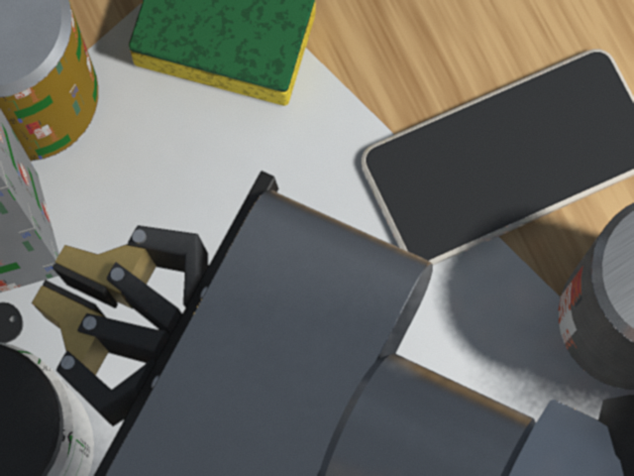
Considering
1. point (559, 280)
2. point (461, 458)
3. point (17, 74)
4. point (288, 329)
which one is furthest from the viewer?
point (559, 280)

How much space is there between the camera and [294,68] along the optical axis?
842 millimetres

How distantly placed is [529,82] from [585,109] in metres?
0.033

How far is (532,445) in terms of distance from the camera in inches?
19.63

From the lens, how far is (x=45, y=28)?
75.6 centimetres

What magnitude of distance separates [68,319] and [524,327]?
341 millimetres

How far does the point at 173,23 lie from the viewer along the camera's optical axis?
84.3 centimetres

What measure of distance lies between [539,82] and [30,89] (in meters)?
0.269

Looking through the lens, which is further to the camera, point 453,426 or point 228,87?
point 228,87

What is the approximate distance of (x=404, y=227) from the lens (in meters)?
0.839

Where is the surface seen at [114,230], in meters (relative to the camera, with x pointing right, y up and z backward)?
(-0.105, 0.004, -0.846)

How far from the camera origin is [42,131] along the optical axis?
0.811 meters

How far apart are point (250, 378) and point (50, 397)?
214mm

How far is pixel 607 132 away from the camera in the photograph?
85.2cm

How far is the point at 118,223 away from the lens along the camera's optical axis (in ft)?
2.779

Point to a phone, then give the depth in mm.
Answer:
[505,158], 848 mm

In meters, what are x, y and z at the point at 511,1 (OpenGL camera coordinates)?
(0.104, 0.127, -0.878)

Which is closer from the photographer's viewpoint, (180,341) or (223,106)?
(180,341)
